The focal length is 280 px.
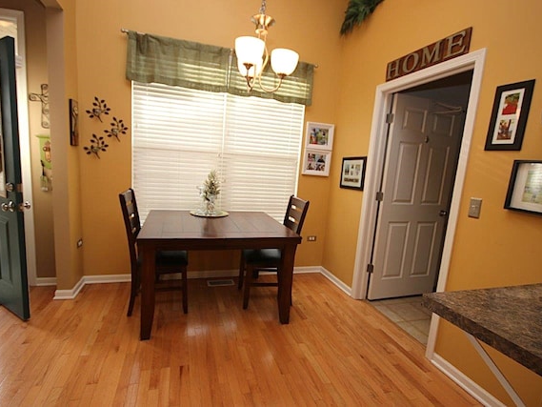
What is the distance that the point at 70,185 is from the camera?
2395mm

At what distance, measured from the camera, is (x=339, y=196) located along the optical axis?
332cm

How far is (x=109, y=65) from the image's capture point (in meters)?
2.57

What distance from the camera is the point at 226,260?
127 inches

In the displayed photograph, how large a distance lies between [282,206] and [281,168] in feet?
1.52

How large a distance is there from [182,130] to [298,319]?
2212 millimetres

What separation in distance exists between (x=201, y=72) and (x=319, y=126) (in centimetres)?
145

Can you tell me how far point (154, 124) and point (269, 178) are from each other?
4.51 feet

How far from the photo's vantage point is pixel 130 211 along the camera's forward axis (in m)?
2.32

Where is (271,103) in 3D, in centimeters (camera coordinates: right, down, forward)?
(0, -114, 313)

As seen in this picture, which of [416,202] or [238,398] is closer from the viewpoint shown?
[238,398]

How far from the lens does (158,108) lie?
9.15ft

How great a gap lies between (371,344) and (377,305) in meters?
0.73

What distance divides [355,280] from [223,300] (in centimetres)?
139

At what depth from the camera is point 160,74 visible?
8.78ft

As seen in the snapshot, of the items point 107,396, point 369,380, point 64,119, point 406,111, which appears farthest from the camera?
point 406,111

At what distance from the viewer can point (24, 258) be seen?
202 cm

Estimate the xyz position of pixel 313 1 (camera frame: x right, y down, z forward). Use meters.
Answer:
(0.47, -2.24, 3.08)

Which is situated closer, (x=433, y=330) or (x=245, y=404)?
(x=245, y=404)

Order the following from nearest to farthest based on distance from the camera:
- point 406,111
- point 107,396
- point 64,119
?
point 107,396 < point 64,119 < point 406,111

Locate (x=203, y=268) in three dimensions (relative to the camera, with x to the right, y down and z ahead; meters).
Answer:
(-0.79, 0.75, 3.16)

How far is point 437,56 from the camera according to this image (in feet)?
6.93

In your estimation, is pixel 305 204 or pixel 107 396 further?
pixel 305 204
